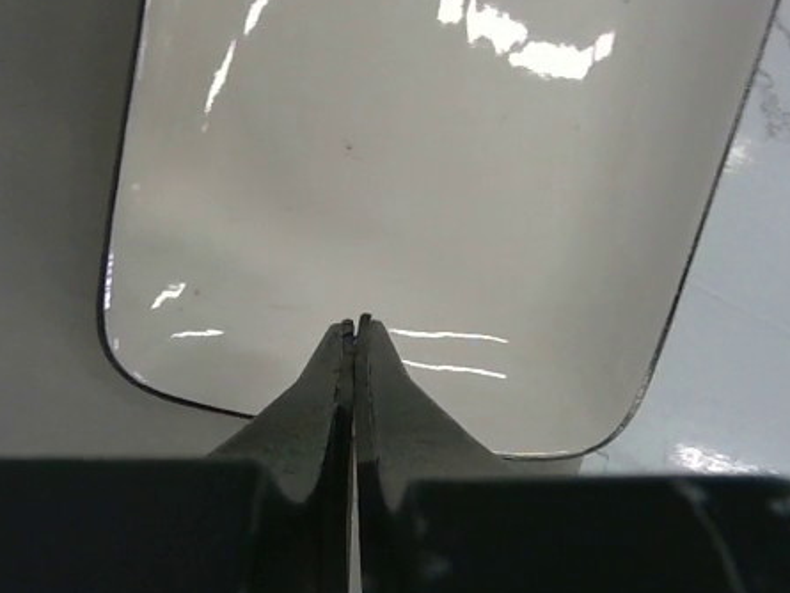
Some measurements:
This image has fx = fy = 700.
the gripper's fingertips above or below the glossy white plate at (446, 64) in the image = below
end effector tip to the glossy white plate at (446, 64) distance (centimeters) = 8.4
